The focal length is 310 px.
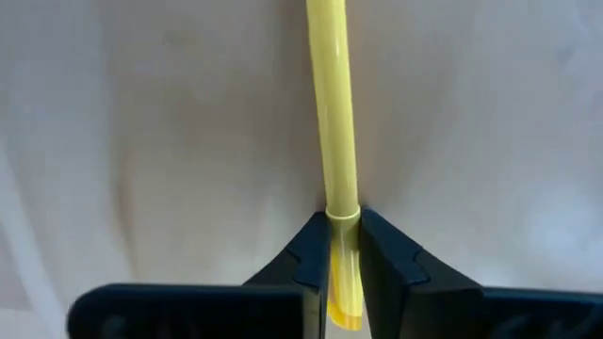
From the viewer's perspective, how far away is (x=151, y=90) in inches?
3.26

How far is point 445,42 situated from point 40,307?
0.180 metres

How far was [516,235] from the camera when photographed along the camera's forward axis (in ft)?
0.365

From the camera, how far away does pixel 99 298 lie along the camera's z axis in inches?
1.42

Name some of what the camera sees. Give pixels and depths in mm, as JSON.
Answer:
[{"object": "yellow pen", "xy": [334, 112], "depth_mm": 81}]

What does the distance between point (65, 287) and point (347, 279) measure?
0.113m

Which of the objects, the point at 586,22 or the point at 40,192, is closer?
the point at 586,22

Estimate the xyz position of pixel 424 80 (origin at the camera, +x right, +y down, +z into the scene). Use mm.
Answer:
(33, -25, 82)

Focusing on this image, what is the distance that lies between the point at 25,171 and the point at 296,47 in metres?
0.093

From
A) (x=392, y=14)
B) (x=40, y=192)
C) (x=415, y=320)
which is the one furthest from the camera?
(x=40, y=192)

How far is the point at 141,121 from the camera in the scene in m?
0.087

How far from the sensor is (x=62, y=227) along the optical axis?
0.106 meters

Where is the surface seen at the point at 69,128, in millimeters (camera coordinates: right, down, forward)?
(-69, -13, 88)

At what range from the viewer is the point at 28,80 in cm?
8.1

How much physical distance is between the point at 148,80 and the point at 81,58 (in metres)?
0.017

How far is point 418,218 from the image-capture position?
107 mm

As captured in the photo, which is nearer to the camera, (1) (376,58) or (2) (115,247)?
(1) (376,58)

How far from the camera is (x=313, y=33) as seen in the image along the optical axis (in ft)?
0.240
